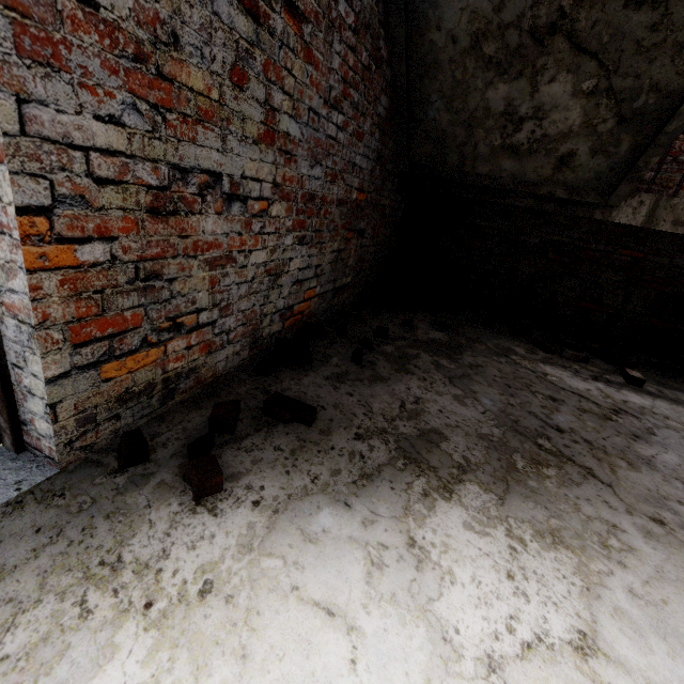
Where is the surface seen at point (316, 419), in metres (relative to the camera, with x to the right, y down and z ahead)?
(-0.14, 0.44, 1.95)

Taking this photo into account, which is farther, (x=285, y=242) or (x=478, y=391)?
(x=478, y=391)

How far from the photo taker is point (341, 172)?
111 inches

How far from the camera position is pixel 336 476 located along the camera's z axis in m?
1.58

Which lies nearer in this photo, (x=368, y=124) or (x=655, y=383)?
(x=368, y=124)

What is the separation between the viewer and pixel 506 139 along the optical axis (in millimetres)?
3426

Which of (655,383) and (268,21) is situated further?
(655,383)

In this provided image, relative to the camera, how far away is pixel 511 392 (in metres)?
2.75

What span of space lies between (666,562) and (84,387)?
2525 mm

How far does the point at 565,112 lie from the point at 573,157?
1.66 feet

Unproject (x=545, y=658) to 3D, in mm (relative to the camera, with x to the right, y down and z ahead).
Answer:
(626, 975, 1052)

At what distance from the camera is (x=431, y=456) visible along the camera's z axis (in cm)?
183

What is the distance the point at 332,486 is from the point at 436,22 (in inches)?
138

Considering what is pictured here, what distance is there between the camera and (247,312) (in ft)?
7.18

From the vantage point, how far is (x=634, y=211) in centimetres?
367

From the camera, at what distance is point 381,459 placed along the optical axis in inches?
68.6

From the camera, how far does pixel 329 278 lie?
3.29 m

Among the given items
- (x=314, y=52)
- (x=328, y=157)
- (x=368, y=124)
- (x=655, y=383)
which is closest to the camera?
(x=314, y=52)

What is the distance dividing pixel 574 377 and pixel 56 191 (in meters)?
3.96

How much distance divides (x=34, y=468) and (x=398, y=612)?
1439 millimetres

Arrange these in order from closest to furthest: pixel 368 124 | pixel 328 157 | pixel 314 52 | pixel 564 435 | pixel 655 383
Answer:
1. pixel 314 52
2. pixel 564 435
3. pixel 328 157
4. pixel 368 124
5. pixel 655 383

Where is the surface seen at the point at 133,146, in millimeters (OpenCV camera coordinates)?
(-742, -692, 1214)

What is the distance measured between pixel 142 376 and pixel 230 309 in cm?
62
